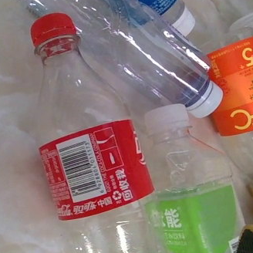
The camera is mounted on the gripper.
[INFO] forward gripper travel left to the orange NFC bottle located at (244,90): 17 centimetres
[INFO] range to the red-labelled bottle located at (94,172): 16 centimetres
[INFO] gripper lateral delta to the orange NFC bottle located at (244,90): 13 centimetres to the right
